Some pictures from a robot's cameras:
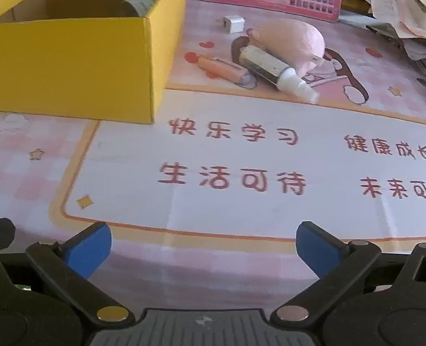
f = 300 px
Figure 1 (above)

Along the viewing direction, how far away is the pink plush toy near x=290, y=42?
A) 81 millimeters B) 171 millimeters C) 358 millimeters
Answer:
C
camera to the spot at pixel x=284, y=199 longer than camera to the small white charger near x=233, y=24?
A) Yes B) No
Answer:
B
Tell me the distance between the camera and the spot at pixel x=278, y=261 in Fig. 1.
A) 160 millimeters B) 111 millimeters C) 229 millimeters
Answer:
C
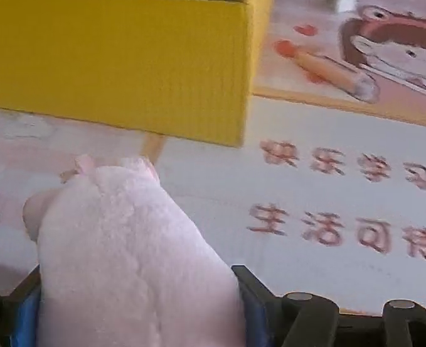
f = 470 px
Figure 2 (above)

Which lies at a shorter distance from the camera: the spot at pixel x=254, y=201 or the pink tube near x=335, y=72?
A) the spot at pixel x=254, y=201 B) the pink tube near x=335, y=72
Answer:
A
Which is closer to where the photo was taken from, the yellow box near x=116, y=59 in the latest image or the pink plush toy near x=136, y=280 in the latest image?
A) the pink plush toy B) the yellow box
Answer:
A
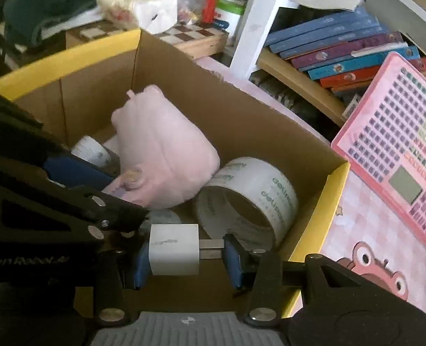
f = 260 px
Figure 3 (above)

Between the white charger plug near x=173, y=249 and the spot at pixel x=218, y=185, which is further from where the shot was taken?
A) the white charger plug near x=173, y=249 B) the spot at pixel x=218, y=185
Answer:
B
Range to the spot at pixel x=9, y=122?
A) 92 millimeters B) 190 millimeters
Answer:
A
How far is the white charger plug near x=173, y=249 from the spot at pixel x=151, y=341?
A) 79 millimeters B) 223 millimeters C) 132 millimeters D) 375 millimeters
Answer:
A
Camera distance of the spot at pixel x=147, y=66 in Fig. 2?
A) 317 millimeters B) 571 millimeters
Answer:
A
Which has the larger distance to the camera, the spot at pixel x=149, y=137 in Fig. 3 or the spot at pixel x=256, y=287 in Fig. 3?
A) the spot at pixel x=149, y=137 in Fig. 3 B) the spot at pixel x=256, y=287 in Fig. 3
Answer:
A
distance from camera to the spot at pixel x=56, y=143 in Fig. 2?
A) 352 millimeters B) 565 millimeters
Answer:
A
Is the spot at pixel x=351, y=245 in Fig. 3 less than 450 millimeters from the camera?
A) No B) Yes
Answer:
B
